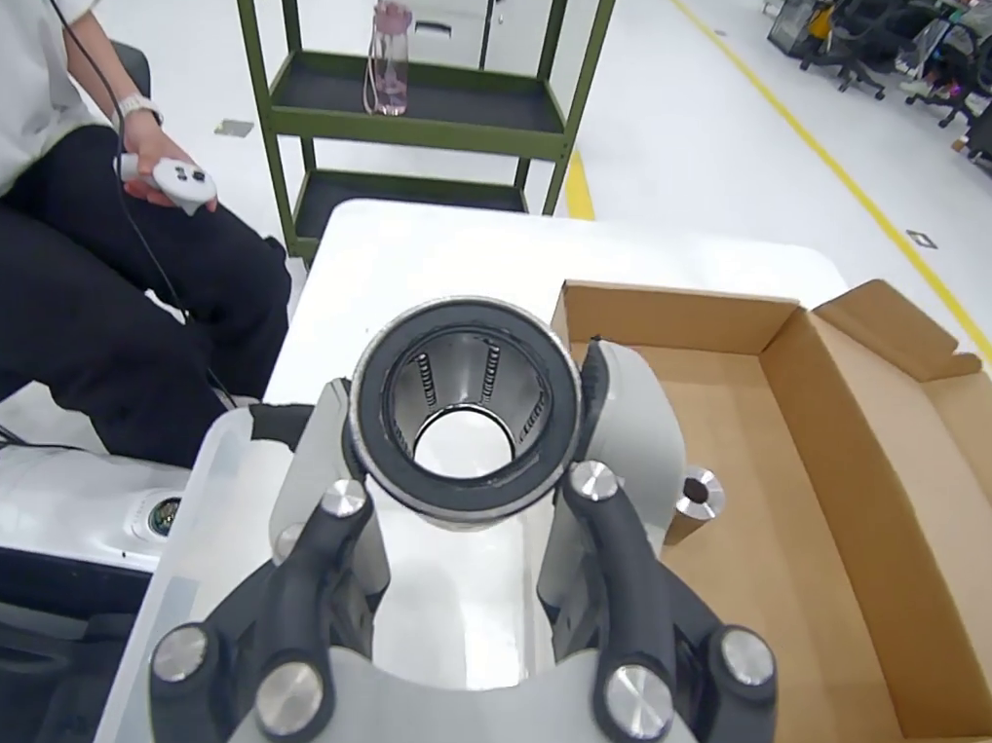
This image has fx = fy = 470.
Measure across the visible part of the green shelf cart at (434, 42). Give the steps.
Actual span ≈ 67.2 cm
Opposite edges: (252, 77), (611, 9)
Span in the image = √((611 - 252)² + (77 - 9)²) = 365 px
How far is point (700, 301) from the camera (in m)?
0.384
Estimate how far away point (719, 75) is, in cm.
254.9
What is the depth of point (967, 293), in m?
1.571
